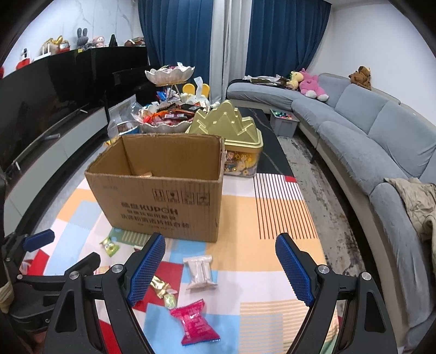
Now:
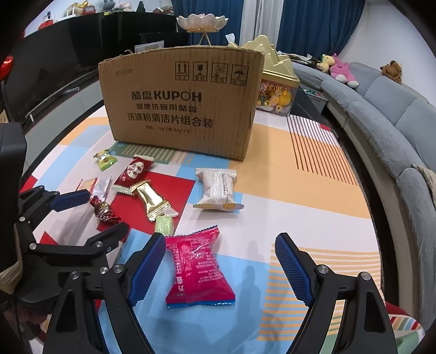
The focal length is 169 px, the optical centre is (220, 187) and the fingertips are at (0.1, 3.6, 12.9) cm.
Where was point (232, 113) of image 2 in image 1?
[202, 220]
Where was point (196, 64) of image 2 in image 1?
[168, 192]
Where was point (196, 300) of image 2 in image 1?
[198, 341]
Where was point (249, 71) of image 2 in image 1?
[210, 196]
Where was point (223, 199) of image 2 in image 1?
[204, 283]
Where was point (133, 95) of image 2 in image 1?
[123, 204]
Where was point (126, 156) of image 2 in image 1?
[126, 243]
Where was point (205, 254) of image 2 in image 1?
[198, 318]
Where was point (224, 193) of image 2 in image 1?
[204, 279]
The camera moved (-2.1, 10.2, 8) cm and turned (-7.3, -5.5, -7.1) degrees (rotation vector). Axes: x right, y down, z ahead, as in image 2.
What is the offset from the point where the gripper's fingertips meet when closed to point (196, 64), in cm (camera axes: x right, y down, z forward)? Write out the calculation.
In image 1: (168, 192)
Lens distortion: too large to triangulate
Estimated depth ≈ 14.3 cm
Right of the camera ≈ -2.6 cm
Down from the camera ≈ -13.1 cm
Offset = (right, down, depth) − fingertips = (-2.6, -13.1, 14.3) − (0.1, 3.6, 12.9) = (-2.7, -16.7, 1.4) cm
Would the fingertips close on that exact spot? no
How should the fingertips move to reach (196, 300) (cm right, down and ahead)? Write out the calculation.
In image 1: (198, 341)
Lens distortion: too large to triangulate
Estimated depth ≈ 11.3 cm
Right of the camera ≈ -2.0 cm
Down from the camera ≈ 9.2 cm
Offset = (right, down, depth) − fingertips = (-2.0, 9.2, 11.3) − (0.1, 3.6, 12.9) = (-2.1, 5.6, -1.6) cm
Would the fingertips close on that exact spot? no
